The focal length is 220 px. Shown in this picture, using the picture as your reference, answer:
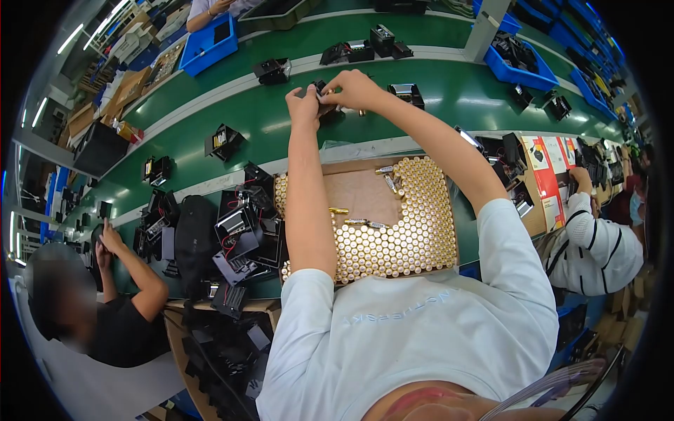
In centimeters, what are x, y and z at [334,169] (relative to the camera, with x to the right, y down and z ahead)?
(0.2, -10.1, 46.4)

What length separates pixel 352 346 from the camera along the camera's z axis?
0.22 m

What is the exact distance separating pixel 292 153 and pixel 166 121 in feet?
2.32

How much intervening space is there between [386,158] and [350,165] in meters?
0.09

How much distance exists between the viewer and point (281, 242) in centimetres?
38.9

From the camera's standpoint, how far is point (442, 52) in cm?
54.9

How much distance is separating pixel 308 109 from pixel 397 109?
17.6 cm

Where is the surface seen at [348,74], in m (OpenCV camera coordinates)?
(0.029, -0.277, 0.357)

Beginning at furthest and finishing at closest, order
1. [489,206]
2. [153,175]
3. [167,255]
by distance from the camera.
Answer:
1. [153,175]
2. [167,255]
3. [489,206]

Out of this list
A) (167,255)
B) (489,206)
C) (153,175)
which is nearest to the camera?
(489,206)

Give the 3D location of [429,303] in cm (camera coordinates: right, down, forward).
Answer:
(13.2, 12.0, 25.6)

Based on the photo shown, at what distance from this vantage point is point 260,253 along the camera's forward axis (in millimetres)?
447

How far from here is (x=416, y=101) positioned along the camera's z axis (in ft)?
1.65

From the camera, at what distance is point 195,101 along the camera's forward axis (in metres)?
0.59

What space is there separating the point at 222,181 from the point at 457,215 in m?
0.62

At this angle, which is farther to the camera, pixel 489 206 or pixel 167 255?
pixel 167 255

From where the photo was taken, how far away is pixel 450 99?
2.740 feet

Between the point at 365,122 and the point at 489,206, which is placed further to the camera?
the point at 365,122

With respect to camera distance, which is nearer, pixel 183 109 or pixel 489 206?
pixel 489 206

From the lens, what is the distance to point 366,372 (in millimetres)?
176

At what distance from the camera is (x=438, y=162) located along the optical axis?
341mm

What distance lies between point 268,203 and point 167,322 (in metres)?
0.53

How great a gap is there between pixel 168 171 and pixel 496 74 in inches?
49.70
